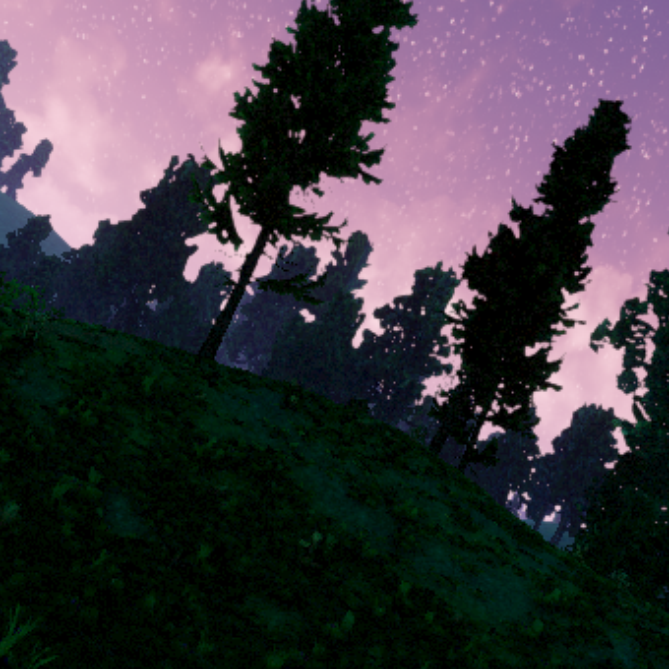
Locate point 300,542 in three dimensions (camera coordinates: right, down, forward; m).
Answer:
(-0.58, 3.58, 10.51)

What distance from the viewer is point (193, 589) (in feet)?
26.4

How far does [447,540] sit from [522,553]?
2.50 meters

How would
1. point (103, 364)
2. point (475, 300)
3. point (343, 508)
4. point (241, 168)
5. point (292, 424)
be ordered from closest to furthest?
point (343, 508), point (103, 364), point (292, 424), point (241, 168), point (475, 300)

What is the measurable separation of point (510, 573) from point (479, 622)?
3141 mm

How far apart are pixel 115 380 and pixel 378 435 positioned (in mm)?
7596

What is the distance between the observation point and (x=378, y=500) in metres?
14.3

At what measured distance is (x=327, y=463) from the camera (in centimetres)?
1497

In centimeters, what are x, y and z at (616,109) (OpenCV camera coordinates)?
(1151, -900, 2588)

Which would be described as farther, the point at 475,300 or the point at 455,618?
the point at 475,300

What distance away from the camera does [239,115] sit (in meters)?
20.1

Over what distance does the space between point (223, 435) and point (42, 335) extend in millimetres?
4760

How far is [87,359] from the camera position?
14556 mm

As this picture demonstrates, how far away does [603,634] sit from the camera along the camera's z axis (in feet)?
37.5

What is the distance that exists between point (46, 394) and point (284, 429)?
17.4ft

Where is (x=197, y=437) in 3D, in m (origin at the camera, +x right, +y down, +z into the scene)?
(-2.91, 2.28, 13.60)

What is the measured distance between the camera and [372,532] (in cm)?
1289

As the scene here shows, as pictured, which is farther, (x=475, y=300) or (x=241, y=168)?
(x=475, y=300)

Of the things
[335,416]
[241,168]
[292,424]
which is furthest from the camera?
[241,168]

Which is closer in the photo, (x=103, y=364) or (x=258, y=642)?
(x=258, y=642)

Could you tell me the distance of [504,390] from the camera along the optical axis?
32217mm

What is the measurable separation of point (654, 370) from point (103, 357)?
203ft

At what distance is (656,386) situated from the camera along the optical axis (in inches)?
2511
